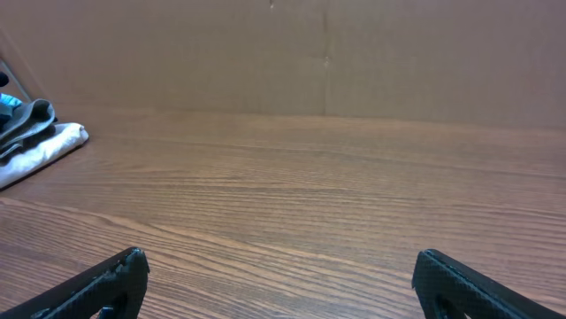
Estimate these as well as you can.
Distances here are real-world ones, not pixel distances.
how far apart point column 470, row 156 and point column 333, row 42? about 308 mm
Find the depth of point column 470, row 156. about 455 mm
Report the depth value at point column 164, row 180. about 455 mm
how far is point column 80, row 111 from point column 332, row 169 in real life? about 715 mm
